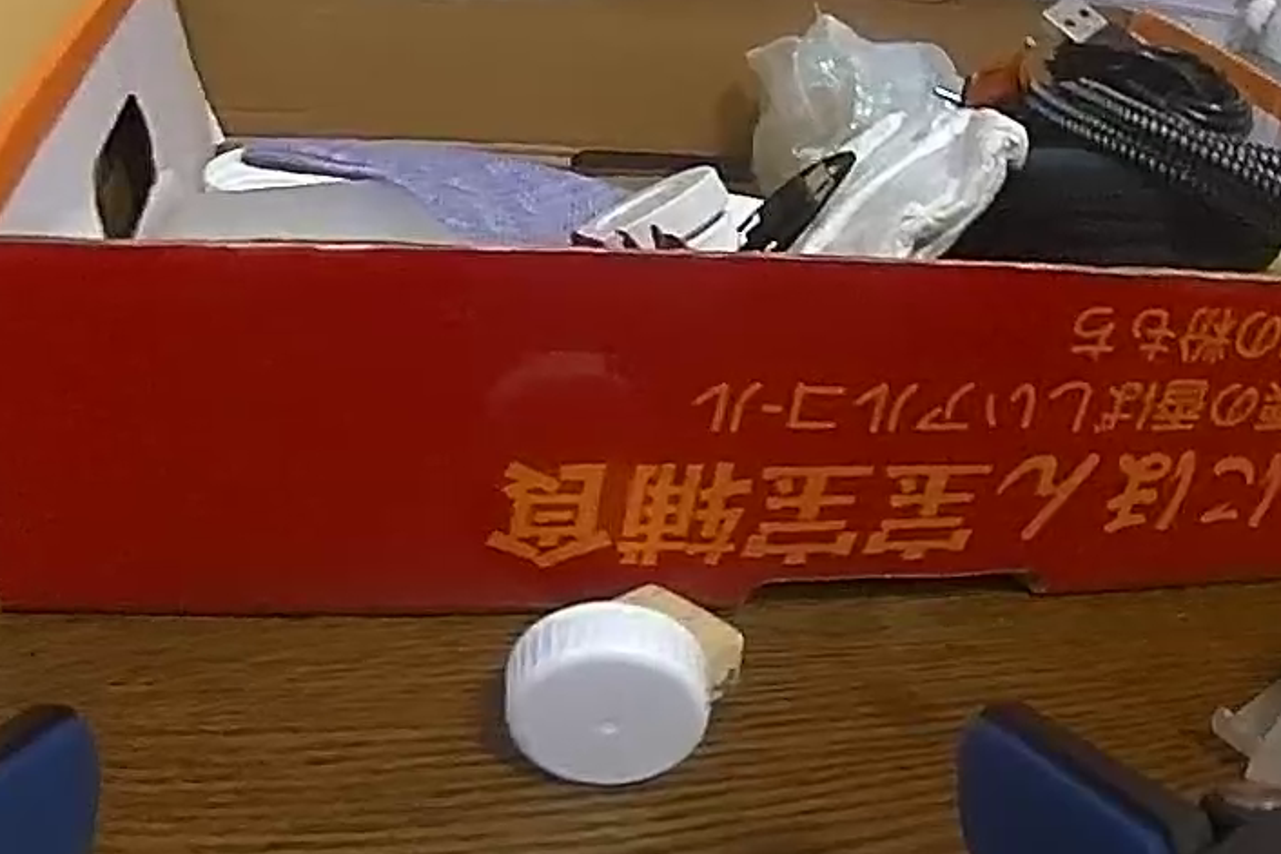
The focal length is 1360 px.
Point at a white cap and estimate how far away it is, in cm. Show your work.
Position in the image: (605, 680)
Edge pixels: (505, 694), (708, 694)
Apparent size = 708 − 505 = 203 px
Actual size ≈ 2.9 cm
Depth = focal length × actual size ÷ apparent size = 1360 × 2.9 ÷ 203 = 19.4 cm
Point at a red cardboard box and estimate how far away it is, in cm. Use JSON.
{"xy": [180, 427], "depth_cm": 20.5}
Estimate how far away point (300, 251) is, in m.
0.192
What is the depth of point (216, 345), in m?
0.198
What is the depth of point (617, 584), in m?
0.232
